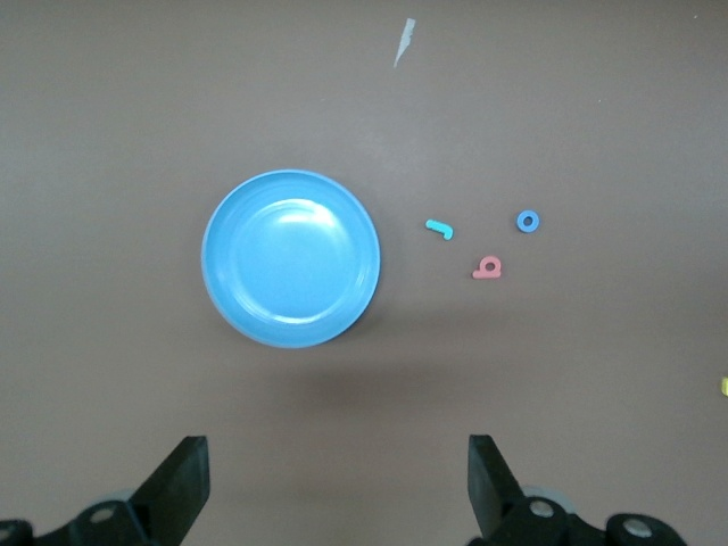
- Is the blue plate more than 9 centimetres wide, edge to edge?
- yes
